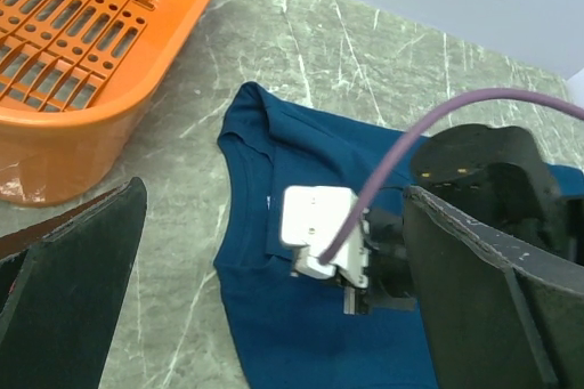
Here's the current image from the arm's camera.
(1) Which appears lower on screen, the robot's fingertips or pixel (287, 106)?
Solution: the robot's fingertips
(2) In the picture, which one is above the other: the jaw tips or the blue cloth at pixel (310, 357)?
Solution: the jaw tips
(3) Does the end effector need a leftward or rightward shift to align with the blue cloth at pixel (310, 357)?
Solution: right
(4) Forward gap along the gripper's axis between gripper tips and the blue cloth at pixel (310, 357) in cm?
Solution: 2.2
